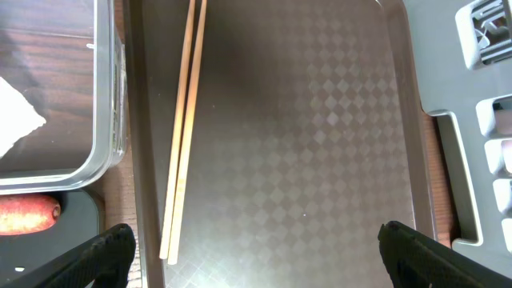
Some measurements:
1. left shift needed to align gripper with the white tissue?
Yep
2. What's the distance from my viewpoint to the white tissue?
19.2cm
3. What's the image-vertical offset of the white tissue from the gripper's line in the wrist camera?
Up: 0.4cm
